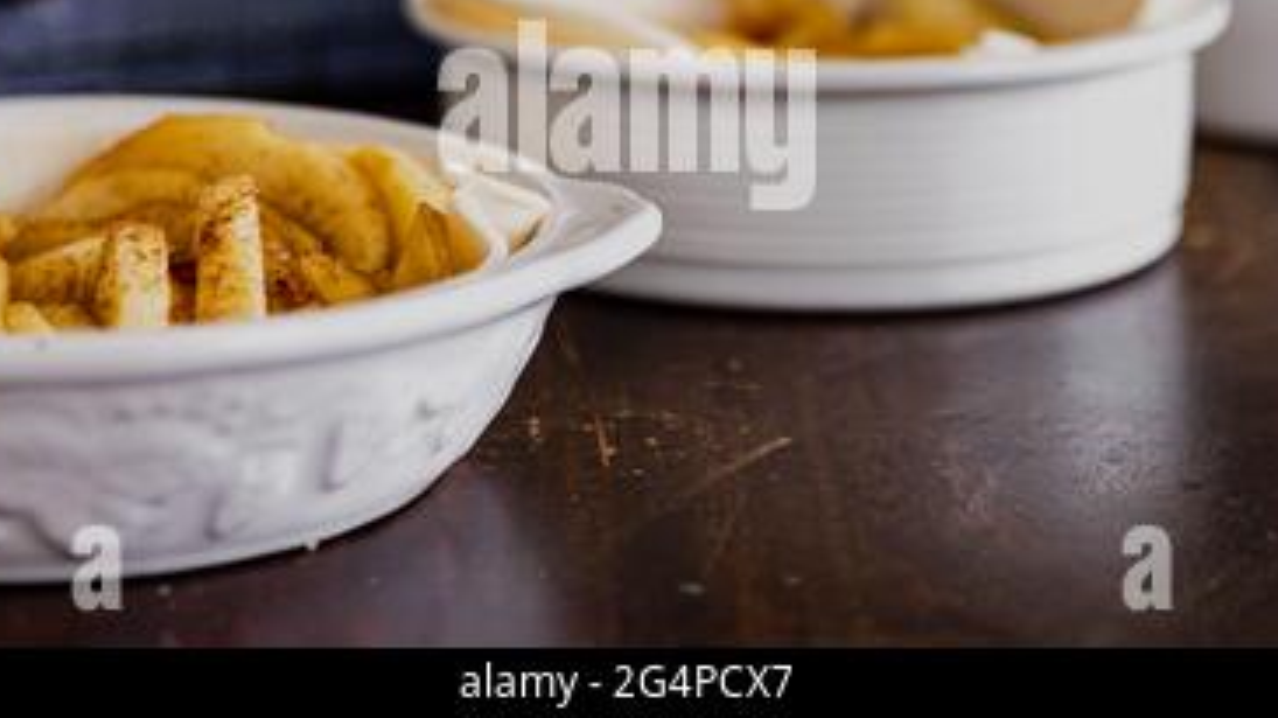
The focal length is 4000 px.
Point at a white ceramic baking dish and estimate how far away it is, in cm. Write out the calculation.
Pixel: (905, 124)
Edges: (407, 12), (1185, 166)
Span in the image = sqrt((1185 - 407)**2 + (166 - 12)**2) = 793 px
Actual span ~ 18.5 cm
Depth = focal length * actual span / span in the image = 4000 * 18.5 / 793 = 93.3 cm
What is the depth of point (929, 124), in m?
0.928
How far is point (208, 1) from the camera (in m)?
1.091
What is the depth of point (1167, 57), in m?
0.954
